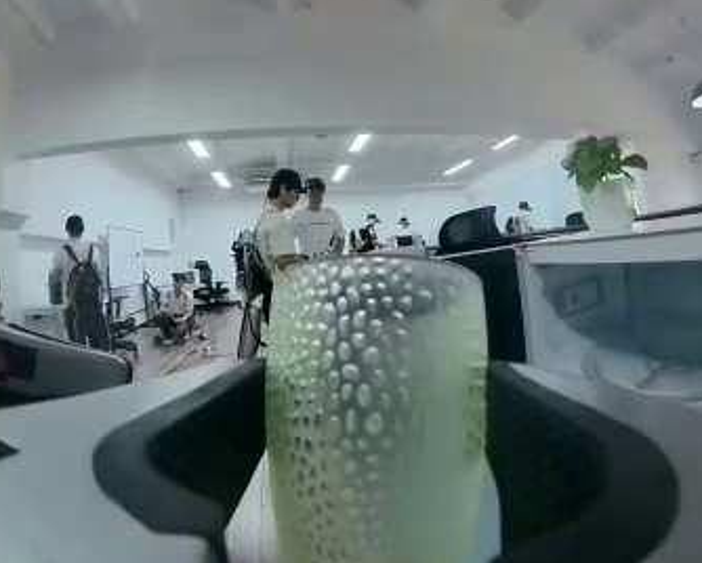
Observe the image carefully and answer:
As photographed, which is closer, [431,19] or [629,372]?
[629,372]

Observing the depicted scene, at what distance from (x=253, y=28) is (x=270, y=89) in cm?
68.7

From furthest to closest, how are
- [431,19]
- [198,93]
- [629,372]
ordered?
[431,19] > [198,93] > [629,372]

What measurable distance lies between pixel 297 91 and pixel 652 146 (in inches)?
199.43

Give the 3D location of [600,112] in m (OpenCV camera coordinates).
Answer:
(3.302, -2.094, 3.029)

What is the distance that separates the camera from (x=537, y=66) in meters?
2.810

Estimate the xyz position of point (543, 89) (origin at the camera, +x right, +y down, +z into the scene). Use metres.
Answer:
(2.274, -2.188, 2.859)

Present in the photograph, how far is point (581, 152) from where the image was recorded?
0.337 m

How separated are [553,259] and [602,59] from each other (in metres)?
5.090

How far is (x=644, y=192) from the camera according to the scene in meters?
3.330

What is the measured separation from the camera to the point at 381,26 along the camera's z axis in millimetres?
2485

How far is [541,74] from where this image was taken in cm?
283.2

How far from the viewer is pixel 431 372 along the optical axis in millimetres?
77

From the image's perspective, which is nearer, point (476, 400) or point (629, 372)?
point (476, 400)

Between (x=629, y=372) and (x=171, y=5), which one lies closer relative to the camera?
(x=629, y=372)

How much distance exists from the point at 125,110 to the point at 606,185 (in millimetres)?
3200

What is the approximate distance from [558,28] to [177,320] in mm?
6558

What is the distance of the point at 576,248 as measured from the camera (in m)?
0.338

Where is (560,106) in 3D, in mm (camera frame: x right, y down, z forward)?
(2528, -2021, 2925)

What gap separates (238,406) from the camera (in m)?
0.081

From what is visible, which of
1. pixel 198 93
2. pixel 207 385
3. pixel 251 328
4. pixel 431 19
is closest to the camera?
pixel 207 385

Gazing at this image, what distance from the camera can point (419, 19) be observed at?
8.345ft

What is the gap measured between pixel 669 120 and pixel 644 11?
83.97 inches
